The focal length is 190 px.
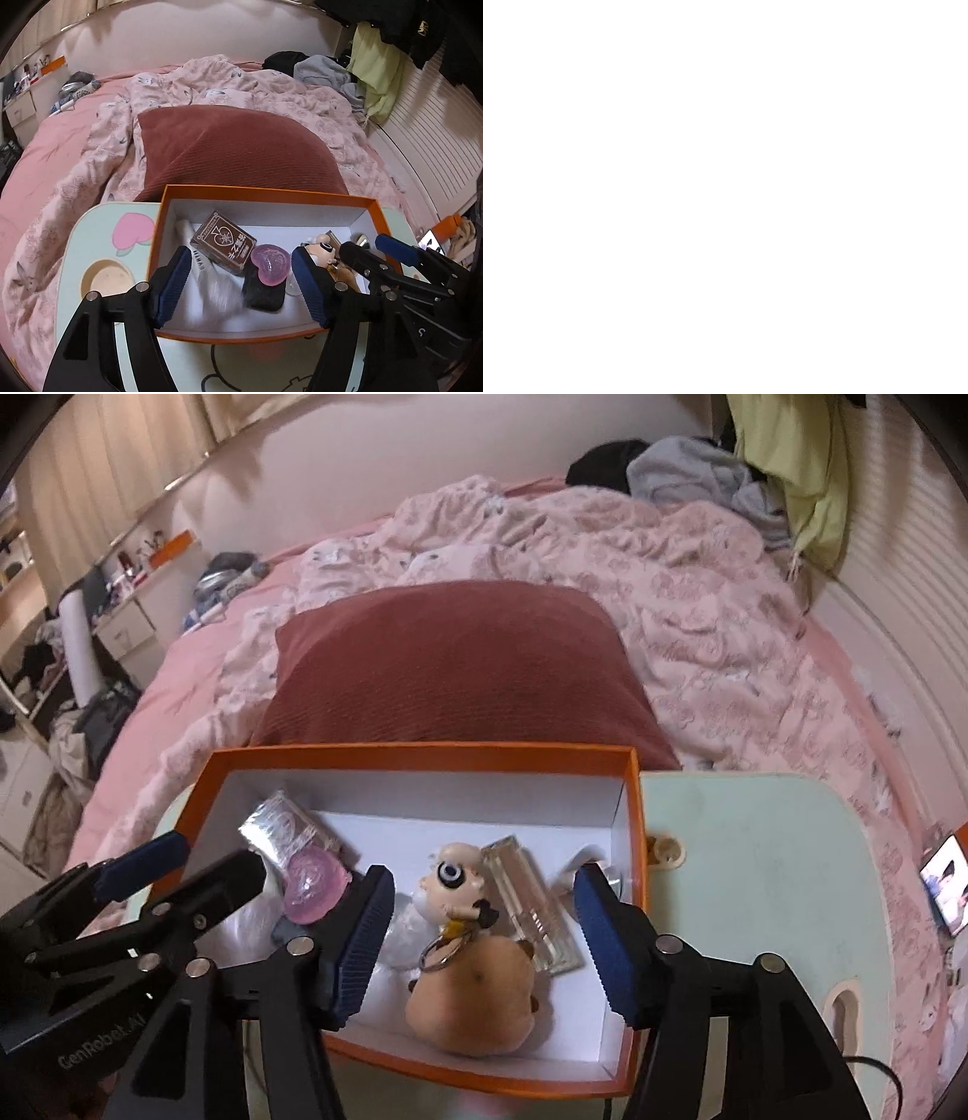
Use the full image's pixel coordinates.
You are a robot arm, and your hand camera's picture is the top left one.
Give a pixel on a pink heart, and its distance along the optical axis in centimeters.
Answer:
(270, 266), 15.2 centimeters

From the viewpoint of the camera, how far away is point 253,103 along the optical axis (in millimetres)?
444

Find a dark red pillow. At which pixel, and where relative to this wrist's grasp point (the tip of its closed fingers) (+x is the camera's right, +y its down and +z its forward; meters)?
(229, 150), offset (-0.012, -0.096, 0.088)

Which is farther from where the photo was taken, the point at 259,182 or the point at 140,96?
the point at 140,96

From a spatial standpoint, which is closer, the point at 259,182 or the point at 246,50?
the point at 259,182

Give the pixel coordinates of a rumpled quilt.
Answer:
[272, 91]

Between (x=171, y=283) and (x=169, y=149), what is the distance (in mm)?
217

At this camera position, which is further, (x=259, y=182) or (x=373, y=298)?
(x=259, y=182)

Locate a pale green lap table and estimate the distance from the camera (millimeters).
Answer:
(91, 241), 175 millimeters

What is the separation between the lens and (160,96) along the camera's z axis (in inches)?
22.20

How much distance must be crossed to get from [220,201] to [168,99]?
638mm

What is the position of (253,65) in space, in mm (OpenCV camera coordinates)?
(79, -820, 891)

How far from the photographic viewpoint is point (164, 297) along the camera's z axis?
68mm

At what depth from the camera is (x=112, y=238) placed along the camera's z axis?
18.4 centimetres

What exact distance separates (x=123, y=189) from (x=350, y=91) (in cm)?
104.8

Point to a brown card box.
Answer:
[223, 244]

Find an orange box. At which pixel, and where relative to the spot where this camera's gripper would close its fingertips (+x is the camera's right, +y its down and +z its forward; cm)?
[169, 193], offset (-6.4, -4.3, 3.1)

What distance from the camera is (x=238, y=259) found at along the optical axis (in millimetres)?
166

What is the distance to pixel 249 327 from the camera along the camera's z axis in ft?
0.496

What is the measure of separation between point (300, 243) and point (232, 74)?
708 millimetres

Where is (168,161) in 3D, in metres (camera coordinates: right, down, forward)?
(-0.099, -0.057, 0.240)

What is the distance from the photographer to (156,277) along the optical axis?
0.080 m

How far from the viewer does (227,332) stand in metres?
0.140
